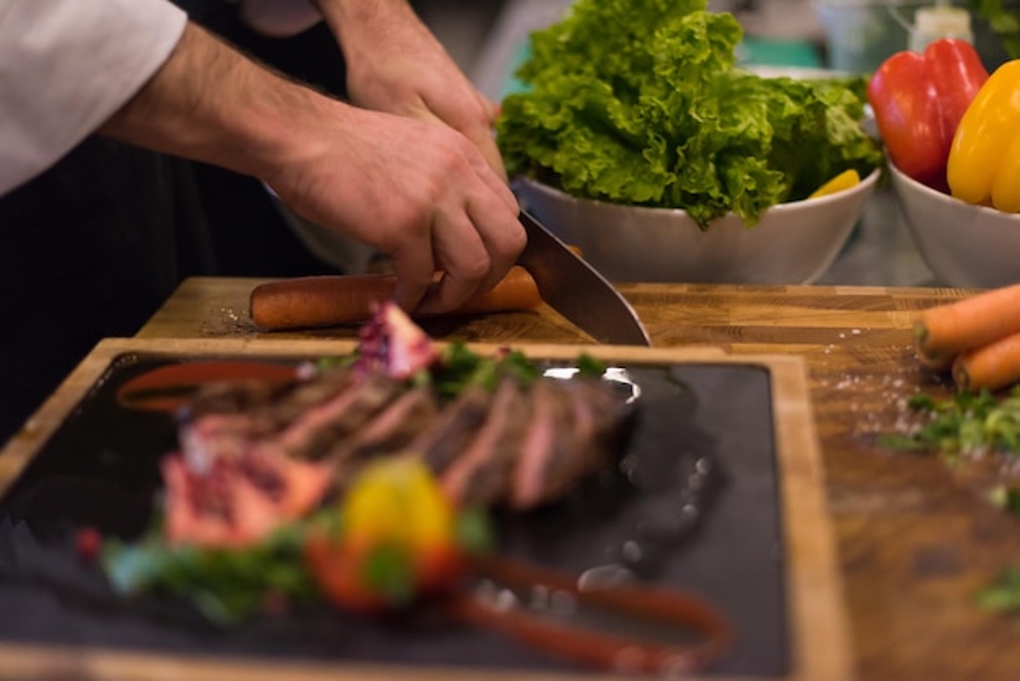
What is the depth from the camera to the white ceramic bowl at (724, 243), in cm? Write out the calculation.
Edge pixels: (511, 186), (878, 179)
Real size across the line of sight ≈ 22.3 cm
Apparent size = √((878 − 511)² + (186 − 179)²) = 367 px
Focal length ≈ 1970 px
Depth = focal length × real size / apparent size = 1970 × 22.3 / 367 = 119.7 cm
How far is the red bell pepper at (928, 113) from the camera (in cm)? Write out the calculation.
Edge pixels: (959, 39), (906, 175)
Real size across the line of sight ≈ 9.0 cm
Apparent size = √((959 − 906)² + (175 − 39)²) = 146 px
Depth = focal length × real size / apparent size = 1970 × 9.0 / 146 = 121.4 cm
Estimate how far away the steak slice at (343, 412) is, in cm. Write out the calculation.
Edge pixels: (289, 454), (384, 377)
Real size across the line of sight ≈ 5.5 cm
Apparent size = √((384 − 289)² + (454 − 377)²) = 122 px
Depth = focal length × real size / apparent size = 1970 × 5.5 / 122 = 88.8 cm
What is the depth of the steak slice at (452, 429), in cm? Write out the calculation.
Edge pixels: (488, 393), (422, 460)
Real size across the line of sight ≈ 4.2 cm
Apparent size = √((488 − 422)² + (460 − 393)²) = 94 px
Depth = focal length × real size / apparent size = 1970 × 4.2 / 94 = 88.0 cm
